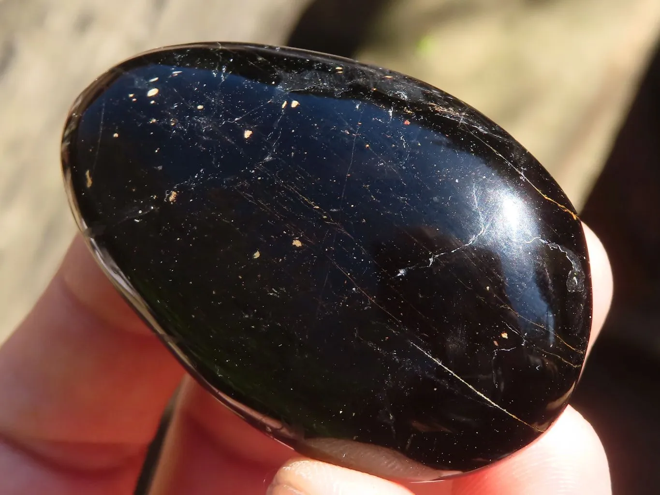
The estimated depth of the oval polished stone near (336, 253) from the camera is nine centimetres.
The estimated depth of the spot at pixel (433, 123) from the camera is ten centimetres.
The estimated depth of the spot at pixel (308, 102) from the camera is ten centimetres.
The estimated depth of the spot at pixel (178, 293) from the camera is nine centimetres.
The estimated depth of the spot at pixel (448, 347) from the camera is nine centimetres.
